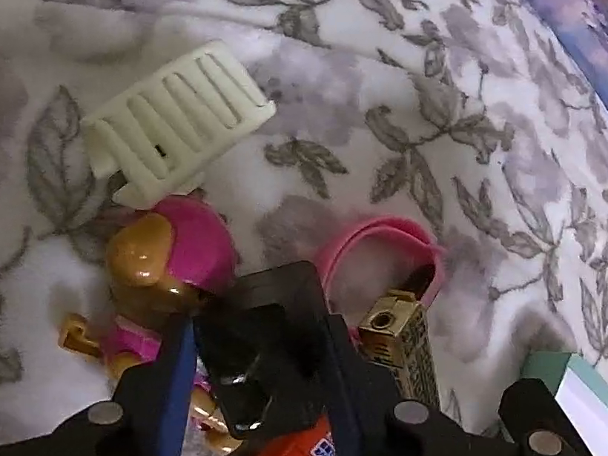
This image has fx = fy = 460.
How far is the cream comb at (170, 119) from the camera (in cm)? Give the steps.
Real size: about 3.2 cm
Endpoints: (143, 77), (205, 171)
Size in pixels = sqrt((205 - 143)^2 + (171 - 77)^2) = 113 px
Distance from the camera = focal length * real size / size in pixels = 460 * 3.2 / 113 = 13.0 cm
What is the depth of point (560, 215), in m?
0.247
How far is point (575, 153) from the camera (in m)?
0.276
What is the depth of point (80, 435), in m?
0.069
